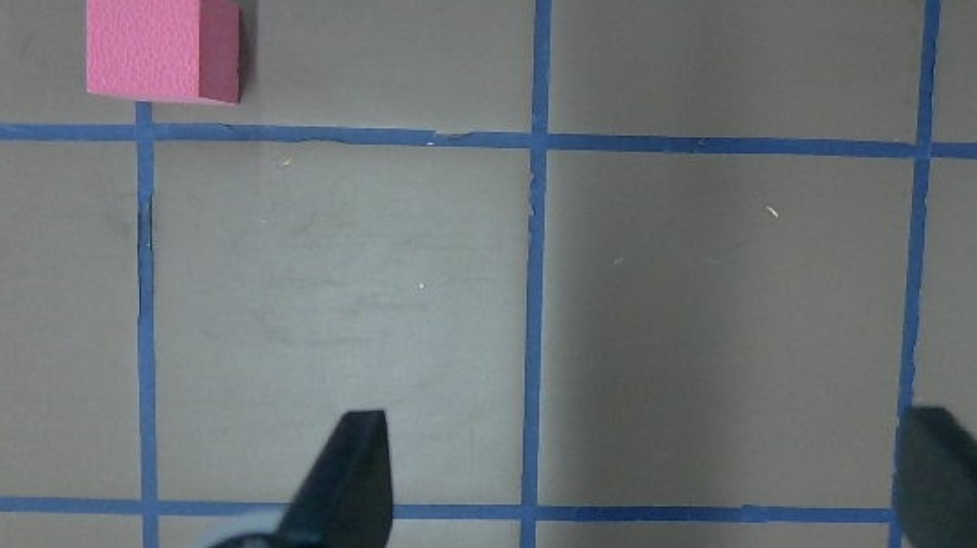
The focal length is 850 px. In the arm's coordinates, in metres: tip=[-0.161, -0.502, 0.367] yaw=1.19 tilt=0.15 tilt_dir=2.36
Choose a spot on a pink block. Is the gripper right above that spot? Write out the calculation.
Pink block: pixel (161, 40)
Going straight down, the gripper lands at: (580, 239)
Error right in the picture ~ -0.223 m
Error up in the picture ~ 0.116 m
Picture right, in the arm's axes = (cos(yaw), sin(yaw)) = (cos(1.19), sin(1.19)) = (0.372, 0.928)
Picture up, in the arm's axes = (-sin(yaw), cos(yaw)) = (-0.928, 0.372)
Move = error right * picture right + error up * picture up = -0.223 * (0.372, 0.928) + 0.116 * (-0.928, 0.372) = (-0.191, -0.164) m
Goal = tip + move = (-0.161, -0.502) + (-0.191, -0.164) = (-0.352, -0.666) m
Distance to move = sqrt((-0.191)**2 + (-0.164)**2) = 0.252 m
Lined up (within 0.02 m)? 0.252 >= 0.02, so no
